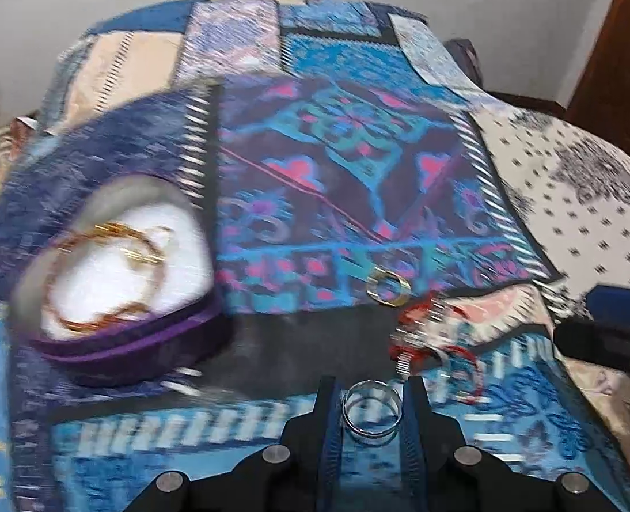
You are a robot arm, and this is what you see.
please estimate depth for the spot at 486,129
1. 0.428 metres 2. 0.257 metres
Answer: 2
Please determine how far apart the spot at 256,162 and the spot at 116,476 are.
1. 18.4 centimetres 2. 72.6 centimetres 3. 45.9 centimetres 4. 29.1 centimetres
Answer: 1
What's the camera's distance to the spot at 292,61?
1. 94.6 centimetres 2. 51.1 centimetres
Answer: 2
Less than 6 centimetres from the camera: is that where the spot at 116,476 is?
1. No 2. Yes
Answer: 1
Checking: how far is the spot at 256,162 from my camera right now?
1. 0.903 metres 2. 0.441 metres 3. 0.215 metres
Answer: 3
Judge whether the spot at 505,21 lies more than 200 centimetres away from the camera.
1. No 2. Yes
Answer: 1
